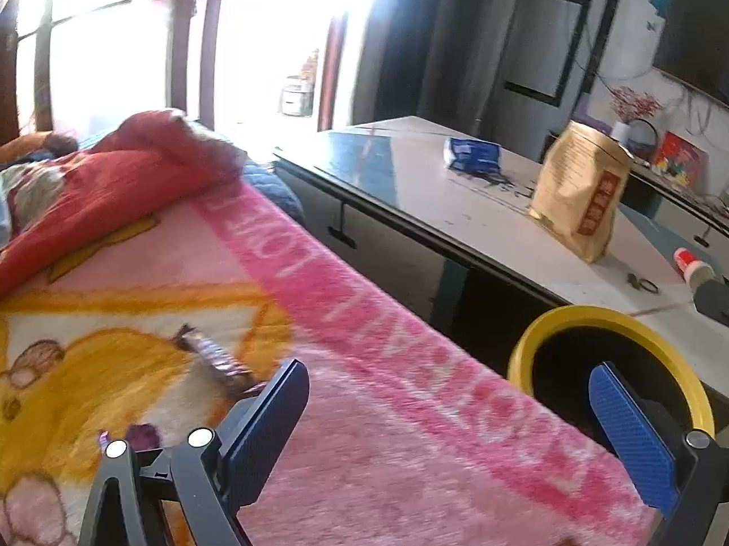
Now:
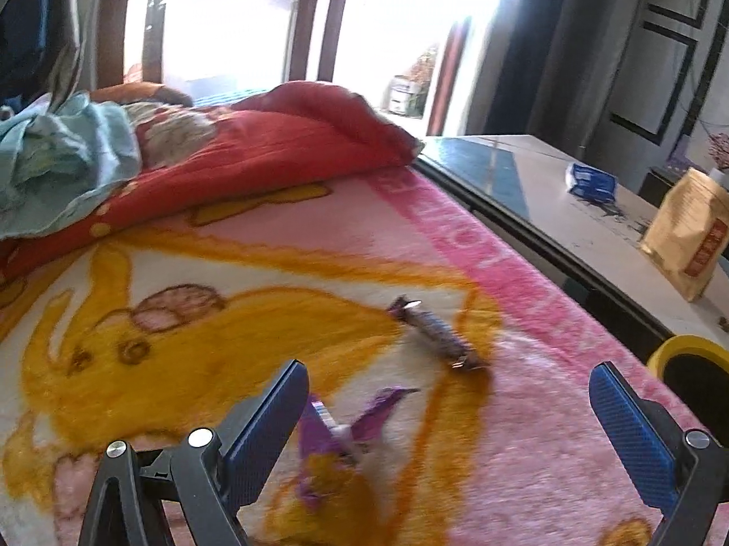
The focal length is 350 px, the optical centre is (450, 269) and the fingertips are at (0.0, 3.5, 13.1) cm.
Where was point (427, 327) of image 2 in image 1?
[201, 354]
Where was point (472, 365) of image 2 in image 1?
[245, 388]
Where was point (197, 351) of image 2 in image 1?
[46, 401]
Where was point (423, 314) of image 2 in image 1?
[197, 341]
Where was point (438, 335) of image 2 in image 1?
[210, 361]
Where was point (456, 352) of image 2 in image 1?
[224, 377]
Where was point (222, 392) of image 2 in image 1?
[63, 434]
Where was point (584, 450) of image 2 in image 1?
[376, 478]
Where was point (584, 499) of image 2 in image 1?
[374, 536]
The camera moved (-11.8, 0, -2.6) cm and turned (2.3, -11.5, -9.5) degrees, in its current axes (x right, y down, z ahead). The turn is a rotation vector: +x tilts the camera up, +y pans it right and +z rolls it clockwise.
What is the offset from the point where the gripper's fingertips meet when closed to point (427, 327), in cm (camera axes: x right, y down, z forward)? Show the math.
Same point in image 1: (201, 354)
Lens distortion: too large to triangulate
Estimated depth ≈ 23.8 cm
Right of the camera = (x − centre x) × depth ÷ focal length = (427 − 450) × 23.8 ÷ 350 = -1.6 cm
Down from the camera = (y − centre y) × depth ÷ focal length = (327 − 269) × 23.8 ÷ 350 = 3.9 cm
Offset = (right, down, depth) − fingertips = (-1.6, 3.9, 23.8) − (0.0, 3.5, 13.1) = (-1.6, 0.4, 10.7) cm
Between the fingers? no
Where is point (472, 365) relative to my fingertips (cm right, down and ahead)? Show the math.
Same point in image 1: (245, 388)
Lens distortion: too large to triangulate
Estimated depth ≈ 23.0 cm
Right of the camera ≈ 1.5 cm
Down from the camera ≈ 6.5 cm
Offset = (right, down, depth) − fingertips = (1.5, 6.5, 23.0) − (0.0, 3.5, 13.1) = (1.5, 3.0, 9.9) cm
Between the fingers? no
